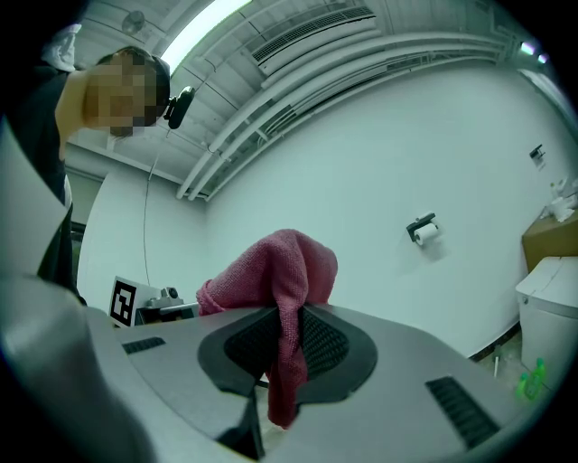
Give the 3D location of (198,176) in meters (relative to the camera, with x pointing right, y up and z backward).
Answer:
(-1.373, 0.829, -1.724)

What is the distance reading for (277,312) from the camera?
94mm

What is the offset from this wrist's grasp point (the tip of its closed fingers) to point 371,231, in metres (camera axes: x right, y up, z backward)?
(0.531, 0.063, -0.701)

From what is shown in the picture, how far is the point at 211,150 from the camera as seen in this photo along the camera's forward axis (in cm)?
126.6

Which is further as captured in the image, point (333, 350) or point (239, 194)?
point (239, 194)

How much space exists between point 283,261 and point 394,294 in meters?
0.914

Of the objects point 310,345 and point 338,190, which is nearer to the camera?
point 310,345

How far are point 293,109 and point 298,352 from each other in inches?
70.41

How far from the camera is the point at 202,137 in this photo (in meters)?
1.375

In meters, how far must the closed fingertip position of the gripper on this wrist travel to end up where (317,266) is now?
0.040

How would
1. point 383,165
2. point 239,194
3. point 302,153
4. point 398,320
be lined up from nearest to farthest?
point 398,320 → point 383,165 → point 302,153 → point 239,194

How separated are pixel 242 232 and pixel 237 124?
3.752ft

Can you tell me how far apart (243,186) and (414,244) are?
5.785ft

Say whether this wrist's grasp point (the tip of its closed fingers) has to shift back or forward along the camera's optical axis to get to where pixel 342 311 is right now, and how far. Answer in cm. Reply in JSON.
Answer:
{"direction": "back", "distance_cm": 2.4}

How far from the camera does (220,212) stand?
1.786 m

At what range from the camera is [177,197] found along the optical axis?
5.456 feet

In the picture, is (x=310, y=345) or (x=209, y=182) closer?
(x=310, y=345)

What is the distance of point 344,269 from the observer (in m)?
0.854

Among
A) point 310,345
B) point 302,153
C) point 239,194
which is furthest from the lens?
point 239,194

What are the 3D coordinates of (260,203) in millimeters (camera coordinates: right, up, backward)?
(-311, 297, -1383)

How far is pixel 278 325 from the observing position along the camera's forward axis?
0.094m

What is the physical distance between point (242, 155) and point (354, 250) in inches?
74.12

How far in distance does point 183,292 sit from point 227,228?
0.952m

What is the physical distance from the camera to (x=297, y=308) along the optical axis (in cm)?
9.3

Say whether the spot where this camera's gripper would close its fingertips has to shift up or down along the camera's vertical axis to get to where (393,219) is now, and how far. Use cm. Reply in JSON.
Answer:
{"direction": "up", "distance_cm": 13.7}

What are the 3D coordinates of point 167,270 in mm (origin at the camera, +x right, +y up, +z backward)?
(-1436, -447, -1244)

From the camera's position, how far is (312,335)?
78 millimetres
